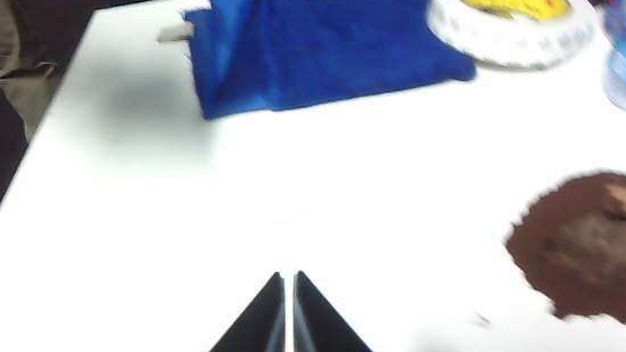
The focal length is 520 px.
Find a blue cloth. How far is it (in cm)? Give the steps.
Pixel: (343, 35)
Opposite edges: (191, 57), (424, 20)
Span in pixels = √((424 - 191)² + (57 - 20)²) = 236 px
Real span ≈ 20.4 cm
Depth = focal length × real span / span in pixels = 520 × 20.4 / 236 = 44.9 cm
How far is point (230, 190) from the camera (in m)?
0.34
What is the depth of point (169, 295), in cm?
28.1
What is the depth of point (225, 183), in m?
0.34
